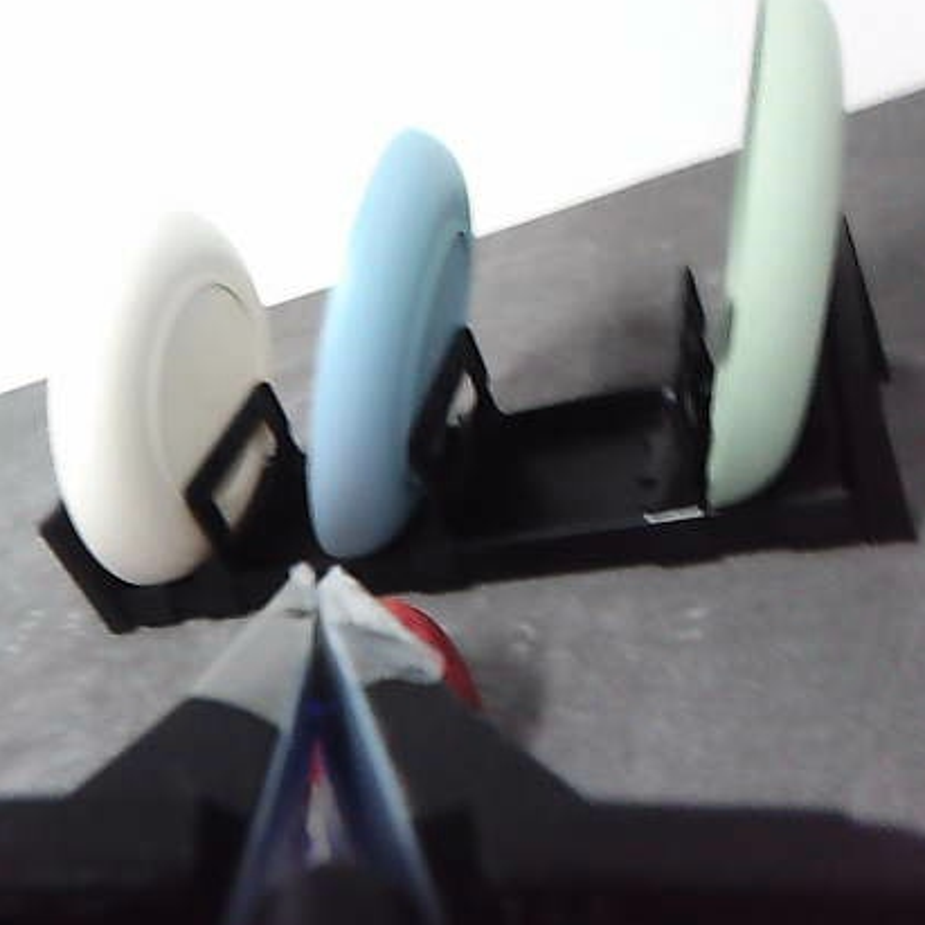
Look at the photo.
- Current distance from fingertips to the blue plate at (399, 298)? Tell me briefly.
- roughly 25.9cm
